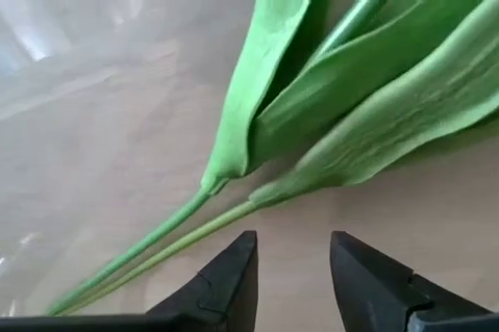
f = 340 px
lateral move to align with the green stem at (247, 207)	left by 1.8 centimeters
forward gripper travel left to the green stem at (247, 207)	1.6 centimeters
